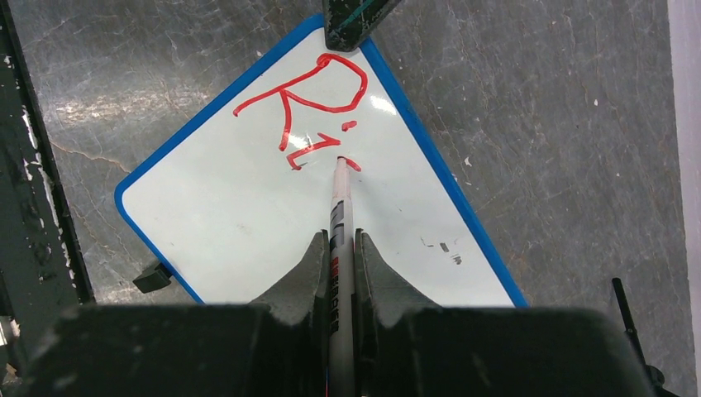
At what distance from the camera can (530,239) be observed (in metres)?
0.41

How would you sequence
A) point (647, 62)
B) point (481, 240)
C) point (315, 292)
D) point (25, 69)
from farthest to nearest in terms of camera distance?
point (647, 62)
point (25, 69)
point (481, 240)
point (315, 292)

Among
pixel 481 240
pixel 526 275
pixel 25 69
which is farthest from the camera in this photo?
pixel 526 275

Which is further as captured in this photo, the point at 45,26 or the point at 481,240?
the point at 45,26

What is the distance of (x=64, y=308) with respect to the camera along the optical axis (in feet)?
0.86

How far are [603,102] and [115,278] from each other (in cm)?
54.7

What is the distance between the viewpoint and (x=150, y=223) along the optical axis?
0.807 feet

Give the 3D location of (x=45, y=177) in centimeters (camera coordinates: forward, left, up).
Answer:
(25.3, 21.7, 1.6)

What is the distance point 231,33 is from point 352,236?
231 mm

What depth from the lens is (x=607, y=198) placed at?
17.57 inches

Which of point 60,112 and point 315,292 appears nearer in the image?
point 315,292

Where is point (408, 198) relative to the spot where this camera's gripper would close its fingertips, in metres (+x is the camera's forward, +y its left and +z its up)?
(0.034, -0.032, 0.018)

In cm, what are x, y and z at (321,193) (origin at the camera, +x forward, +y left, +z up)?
(19.7, 1.5, 0.3)

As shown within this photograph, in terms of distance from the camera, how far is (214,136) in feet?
0.66

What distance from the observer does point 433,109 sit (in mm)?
356

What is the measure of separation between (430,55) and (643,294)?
17.25 inches

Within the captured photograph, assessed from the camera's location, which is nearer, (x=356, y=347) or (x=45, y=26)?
(x=356, y=347)

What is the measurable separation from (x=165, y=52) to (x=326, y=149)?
0.592ft

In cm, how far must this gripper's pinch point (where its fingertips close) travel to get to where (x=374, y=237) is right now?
5.4

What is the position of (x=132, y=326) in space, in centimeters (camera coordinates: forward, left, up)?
(3.3, 2.0, -1.2)

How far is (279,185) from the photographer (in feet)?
0.66

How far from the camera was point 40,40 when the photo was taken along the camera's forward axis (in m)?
0.25

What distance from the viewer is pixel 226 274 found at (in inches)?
9.76

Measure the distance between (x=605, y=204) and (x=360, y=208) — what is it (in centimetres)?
40.4

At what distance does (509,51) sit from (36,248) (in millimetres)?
461

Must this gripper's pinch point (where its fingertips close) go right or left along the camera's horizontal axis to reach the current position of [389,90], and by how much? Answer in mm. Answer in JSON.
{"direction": "right", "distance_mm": 20}

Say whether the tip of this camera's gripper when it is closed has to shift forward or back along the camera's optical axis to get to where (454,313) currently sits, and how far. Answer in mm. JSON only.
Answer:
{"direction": "back", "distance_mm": 116}
